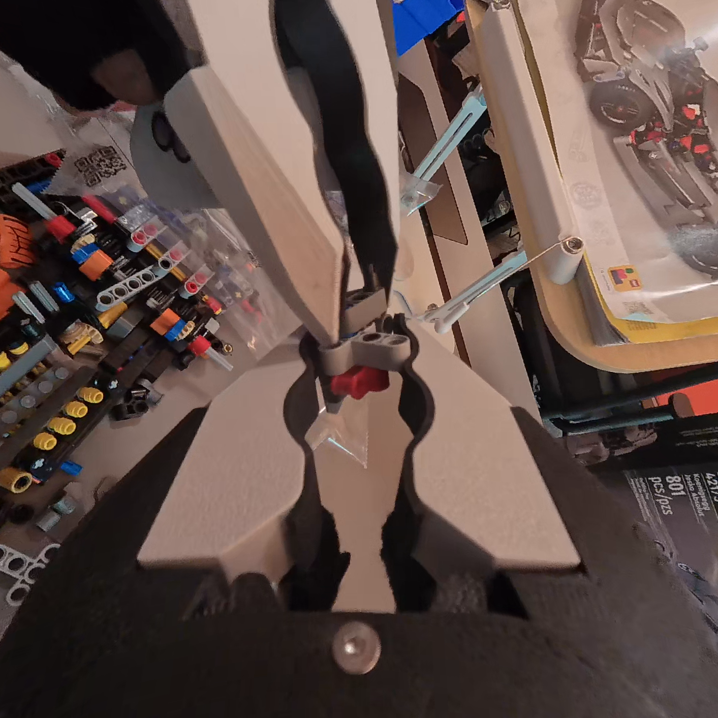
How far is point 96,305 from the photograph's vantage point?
0.646 feet

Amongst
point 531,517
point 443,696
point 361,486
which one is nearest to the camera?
point 443,696

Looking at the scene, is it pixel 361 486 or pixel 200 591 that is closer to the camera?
pixel 200 591

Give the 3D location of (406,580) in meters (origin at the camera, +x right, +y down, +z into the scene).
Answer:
(0.034, 0.159, 0.293)

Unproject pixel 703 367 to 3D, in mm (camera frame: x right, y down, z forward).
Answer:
(825, 18, 977)

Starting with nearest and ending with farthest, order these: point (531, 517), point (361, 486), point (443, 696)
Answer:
point (443, 696) → point (531, 517) → point (361, 486)

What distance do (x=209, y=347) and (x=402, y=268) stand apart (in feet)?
0.808

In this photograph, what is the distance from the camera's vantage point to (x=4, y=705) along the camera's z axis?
47 millimetres

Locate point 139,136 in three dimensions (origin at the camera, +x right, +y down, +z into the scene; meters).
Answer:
(-0.058, -0.059, 0.109)

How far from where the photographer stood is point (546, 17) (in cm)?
28.1

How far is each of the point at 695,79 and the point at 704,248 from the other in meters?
0.118

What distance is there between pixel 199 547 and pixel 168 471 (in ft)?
0.062

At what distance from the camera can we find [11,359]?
163mm

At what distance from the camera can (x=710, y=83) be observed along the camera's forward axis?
26.7cm

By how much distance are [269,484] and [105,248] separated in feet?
0.595

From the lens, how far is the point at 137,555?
0.207 ft

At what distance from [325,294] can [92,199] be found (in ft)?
0.523

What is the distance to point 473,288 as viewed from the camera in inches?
13.58

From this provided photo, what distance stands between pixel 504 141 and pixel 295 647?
32.6 centimetres

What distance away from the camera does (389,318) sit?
127 millimetres

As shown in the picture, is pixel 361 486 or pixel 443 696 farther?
pixel 361 486

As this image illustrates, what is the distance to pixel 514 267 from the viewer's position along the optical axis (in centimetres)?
31.3
